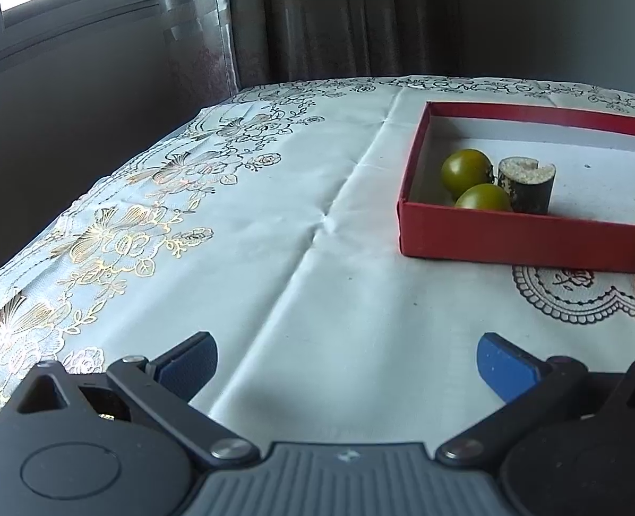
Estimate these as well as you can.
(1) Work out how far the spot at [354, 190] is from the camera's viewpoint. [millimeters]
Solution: approximately 278 mm
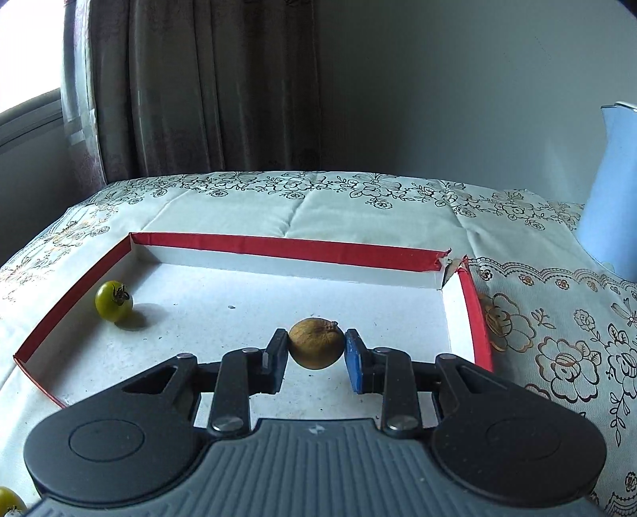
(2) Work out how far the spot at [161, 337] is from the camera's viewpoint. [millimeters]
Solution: approximately 199 mm
